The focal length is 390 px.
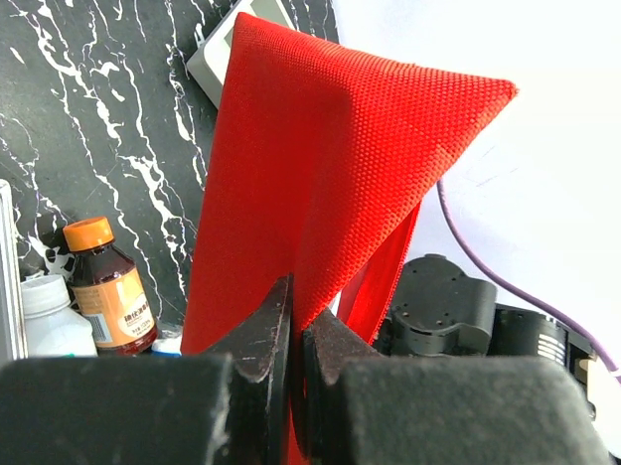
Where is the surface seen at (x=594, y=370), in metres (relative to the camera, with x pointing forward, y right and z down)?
(0.304, 0.222, 0.107)

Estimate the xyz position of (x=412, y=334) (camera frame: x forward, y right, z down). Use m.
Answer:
(0.265, 0.069, 0.069)

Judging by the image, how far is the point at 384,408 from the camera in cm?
3.1

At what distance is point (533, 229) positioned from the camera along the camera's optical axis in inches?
23.97

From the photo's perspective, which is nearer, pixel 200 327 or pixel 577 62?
pixel 200 327

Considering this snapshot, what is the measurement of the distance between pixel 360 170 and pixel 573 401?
0.233ft

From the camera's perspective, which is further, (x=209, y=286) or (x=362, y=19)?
(x=362, y=19)

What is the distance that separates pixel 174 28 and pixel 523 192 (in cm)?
52.5

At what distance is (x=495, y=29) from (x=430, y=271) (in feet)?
1.43

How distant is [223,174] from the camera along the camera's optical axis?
6.19 inches

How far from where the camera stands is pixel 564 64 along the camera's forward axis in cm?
51.1

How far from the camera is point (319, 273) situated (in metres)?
0.10

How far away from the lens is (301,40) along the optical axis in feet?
0.42

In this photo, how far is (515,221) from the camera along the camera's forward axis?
0.62m

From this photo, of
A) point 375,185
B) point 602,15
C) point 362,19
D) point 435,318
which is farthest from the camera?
point 362,19

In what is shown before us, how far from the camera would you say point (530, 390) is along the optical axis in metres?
0.03

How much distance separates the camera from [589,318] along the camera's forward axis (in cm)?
61.7

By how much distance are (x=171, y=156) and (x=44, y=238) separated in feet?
0.42

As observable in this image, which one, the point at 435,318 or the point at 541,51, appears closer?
the point at 435,318

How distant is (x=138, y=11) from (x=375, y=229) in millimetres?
330

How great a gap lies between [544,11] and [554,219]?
28.4cm

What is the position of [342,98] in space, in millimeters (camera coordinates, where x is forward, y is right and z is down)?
(104, 8, -35)

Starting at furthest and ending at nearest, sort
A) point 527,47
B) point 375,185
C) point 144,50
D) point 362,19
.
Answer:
point 362,19
point 527,47
point 144,50
point 375,185
